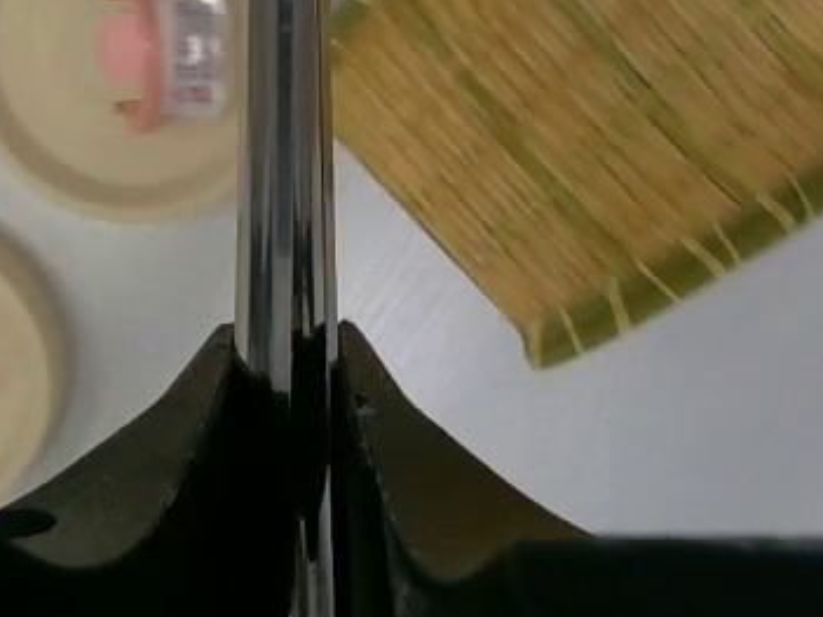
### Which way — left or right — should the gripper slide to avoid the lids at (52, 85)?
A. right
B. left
A.

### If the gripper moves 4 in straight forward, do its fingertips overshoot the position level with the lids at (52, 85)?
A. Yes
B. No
B.

